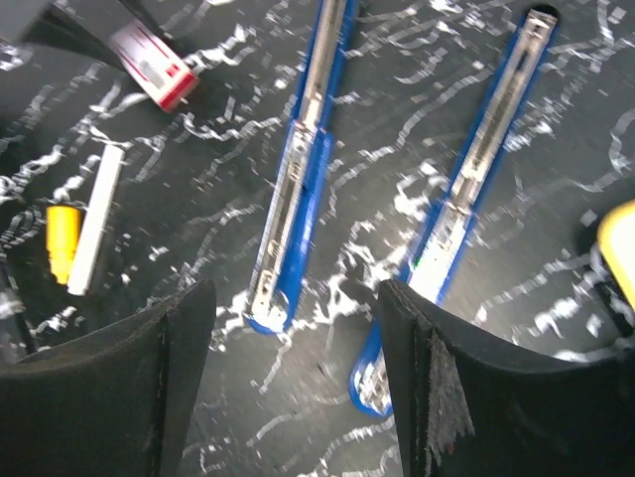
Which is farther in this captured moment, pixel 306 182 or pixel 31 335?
pixel 31 335

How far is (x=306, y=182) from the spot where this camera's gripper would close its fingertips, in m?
0.13

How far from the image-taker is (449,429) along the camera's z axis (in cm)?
7.6

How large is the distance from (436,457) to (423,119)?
24.3 cm

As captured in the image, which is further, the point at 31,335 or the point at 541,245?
the point at 31,335

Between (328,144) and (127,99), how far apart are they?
0.18 meters

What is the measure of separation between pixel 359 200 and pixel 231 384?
164 mm

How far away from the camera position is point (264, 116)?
0.993 feet

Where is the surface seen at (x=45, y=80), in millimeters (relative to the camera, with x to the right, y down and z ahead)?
(-244, -144, 344)

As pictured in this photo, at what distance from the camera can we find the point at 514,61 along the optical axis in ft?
0.82

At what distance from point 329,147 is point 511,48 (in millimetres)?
135

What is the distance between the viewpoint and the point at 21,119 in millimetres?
345

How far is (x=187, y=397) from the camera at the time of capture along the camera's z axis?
11.5cm

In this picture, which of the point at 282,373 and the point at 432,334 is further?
the point at 282,373

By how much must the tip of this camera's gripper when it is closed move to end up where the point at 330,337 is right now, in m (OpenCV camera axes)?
(0.017, 0.051, 0.128)

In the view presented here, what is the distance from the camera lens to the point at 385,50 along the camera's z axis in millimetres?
290

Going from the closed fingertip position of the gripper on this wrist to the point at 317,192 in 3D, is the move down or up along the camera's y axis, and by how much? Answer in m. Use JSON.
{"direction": "up", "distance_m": 0.053}

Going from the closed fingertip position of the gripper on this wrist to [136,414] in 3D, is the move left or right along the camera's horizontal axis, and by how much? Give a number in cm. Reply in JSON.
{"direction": "left", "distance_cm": 3.0}

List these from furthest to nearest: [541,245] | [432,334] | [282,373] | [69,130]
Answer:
[69,130]
[282,373]
[541,245]
[432,334]

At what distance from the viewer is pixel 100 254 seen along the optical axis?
1.041 ft

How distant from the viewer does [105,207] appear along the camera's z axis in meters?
0.32

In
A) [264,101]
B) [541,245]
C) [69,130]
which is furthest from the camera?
[69,130]

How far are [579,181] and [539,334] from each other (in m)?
0.10

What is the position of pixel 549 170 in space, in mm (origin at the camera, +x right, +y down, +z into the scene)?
(156, -48, 262)

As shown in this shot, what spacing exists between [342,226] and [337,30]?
0.14m

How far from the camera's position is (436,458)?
0.09 metres

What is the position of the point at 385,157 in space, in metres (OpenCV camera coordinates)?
(0.049, -0.061, 0.283)
